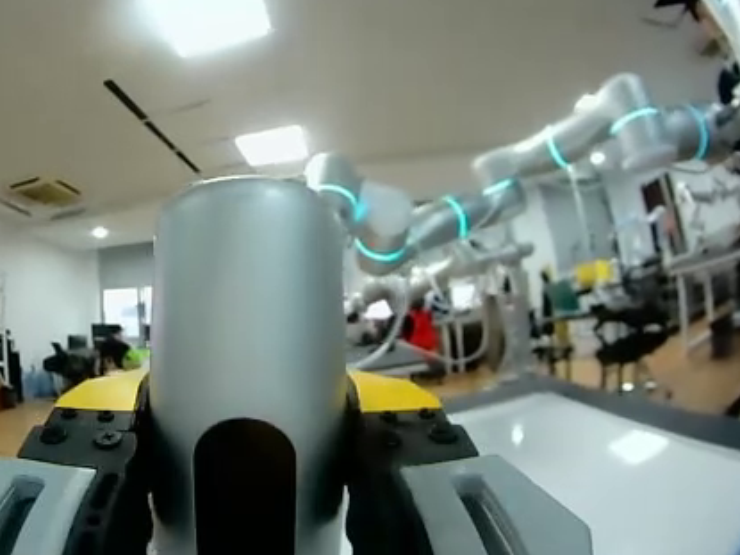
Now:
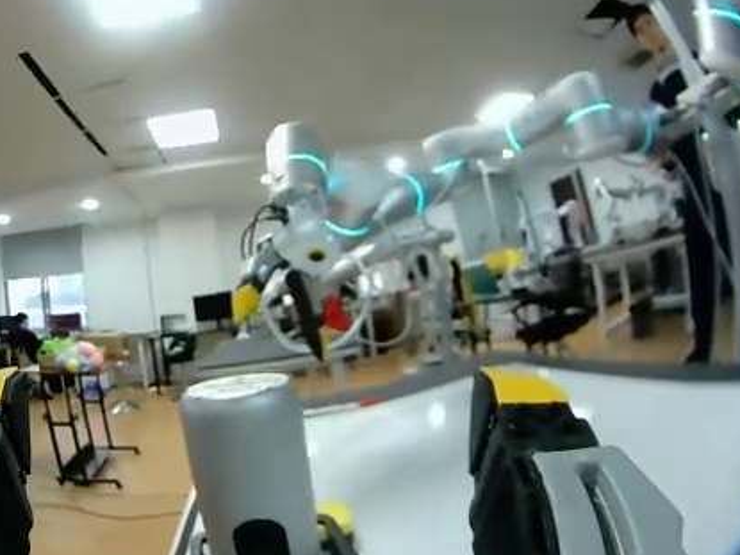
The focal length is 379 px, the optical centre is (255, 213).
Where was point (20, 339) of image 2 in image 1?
[111, 348]
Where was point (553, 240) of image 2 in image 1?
[642, 249]
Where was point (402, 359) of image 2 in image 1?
[484, 377]
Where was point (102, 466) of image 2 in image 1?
hidden
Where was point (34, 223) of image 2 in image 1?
[130, 237]
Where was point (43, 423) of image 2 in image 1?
hidden
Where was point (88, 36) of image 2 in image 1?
[166, 62]
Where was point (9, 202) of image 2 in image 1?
[106, 217]
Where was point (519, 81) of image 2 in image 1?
[600, 80]
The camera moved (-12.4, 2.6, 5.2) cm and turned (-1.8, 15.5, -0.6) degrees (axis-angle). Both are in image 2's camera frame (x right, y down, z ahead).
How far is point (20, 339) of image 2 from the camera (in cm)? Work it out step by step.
Match in image 1: (111, 348)
Lens distortion: too large to triangulate
Depth ≈ 383.9 cm
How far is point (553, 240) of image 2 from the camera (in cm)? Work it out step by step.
Match in image 1: (642, 249)
Lens distortion: too large to triangulate
Depth ≈ 389.7 cm
